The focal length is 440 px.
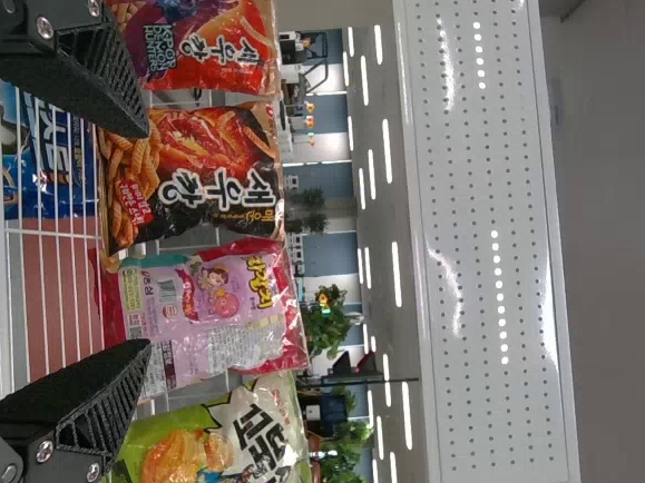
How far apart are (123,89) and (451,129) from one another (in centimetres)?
47.8

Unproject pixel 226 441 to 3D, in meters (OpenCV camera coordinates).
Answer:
(-0.106, 0.223, 0.487)

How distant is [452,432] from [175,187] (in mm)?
435

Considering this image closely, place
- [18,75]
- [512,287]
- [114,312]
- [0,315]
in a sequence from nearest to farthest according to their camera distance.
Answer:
1. [18,75]
2. [0,315]
3. [114,312]
4. [512,287]

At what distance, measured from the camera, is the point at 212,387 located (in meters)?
0.522

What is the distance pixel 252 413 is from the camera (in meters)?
0.515

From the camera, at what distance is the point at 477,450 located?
542 mm

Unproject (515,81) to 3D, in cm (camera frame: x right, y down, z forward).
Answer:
(24.4, -20.4, 55.2)

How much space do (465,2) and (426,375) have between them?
0.476 metres

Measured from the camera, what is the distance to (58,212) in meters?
0.474

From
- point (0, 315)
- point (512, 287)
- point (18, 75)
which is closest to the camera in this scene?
point (18, 75)

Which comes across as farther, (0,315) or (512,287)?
(512,287)

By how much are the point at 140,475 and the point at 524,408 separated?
44.8cm

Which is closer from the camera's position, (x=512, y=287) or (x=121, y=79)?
(x=121, y=79)

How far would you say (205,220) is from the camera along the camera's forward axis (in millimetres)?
480

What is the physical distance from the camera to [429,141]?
1.807ft

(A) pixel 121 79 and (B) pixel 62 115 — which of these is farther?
(B) pixel 62 115

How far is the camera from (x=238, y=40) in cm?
49.5

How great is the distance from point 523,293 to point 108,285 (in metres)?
0.479

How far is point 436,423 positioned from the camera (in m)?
0.537

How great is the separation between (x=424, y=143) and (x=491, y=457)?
40.2 centimetres

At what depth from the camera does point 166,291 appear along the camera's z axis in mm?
452

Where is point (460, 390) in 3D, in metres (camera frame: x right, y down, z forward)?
(0.169, 0.183, 0.540)
